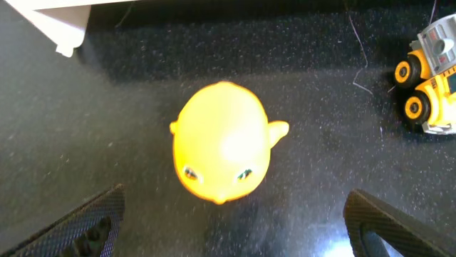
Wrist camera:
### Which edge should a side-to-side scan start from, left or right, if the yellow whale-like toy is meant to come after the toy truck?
Right.

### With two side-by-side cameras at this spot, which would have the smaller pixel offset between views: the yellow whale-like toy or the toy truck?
The toy truck.

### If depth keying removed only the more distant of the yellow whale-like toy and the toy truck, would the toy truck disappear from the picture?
Yes.

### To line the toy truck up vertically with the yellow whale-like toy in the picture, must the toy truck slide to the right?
No.

